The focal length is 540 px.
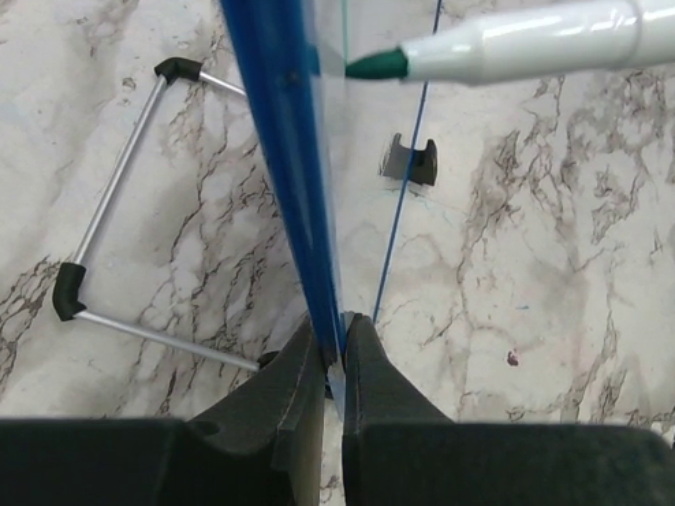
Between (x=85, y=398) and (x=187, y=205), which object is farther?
(x=187, y=205)

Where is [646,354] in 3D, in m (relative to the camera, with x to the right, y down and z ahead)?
(0.221, 0.073, 0.369)

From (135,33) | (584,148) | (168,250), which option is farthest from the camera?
(584,148)

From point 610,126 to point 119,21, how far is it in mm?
368

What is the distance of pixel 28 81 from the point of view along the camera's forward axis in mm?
277

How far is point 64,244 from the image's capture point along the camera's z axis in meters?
0.260

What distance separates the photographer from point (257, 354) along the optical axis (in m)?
0.276

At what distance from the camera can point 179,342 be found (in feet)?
0.863

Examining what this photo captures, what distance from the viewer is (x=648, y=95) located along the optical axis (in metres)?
0.461

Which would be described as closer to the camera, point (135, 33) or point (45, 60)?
point (45, 60)

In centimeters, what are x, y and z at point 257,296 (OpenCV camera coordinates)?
(-4.2, 2.3, 28.5)

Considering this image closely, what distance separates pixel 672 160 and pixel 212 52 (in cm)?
38.6

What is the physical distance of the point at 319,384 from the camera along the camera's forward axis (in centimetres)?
10.6

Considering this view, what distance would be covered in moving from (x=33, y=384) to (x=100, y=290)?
50 millimetres

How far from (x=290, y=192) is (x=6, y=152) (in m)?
0.248

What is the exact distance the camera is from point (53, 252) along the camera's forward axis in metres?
0.257

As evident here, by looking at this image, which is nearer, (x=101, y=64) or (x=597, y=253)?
(x=101, y=64)

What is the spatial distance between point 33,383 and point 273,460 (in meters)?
0.223

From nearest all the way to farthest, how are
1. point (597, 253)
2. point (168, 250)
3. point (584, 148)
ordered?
point (168, 250) → point (597, 253) → point (584, 148)

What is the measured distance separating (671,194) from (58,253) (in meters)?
0.449

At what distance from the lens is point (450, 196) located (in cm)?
34.9

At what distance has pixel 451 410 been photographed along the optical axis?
30.4 cm

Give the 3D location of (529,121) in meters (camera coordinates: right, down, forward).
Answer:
(0.144, -0.099, 0.397)
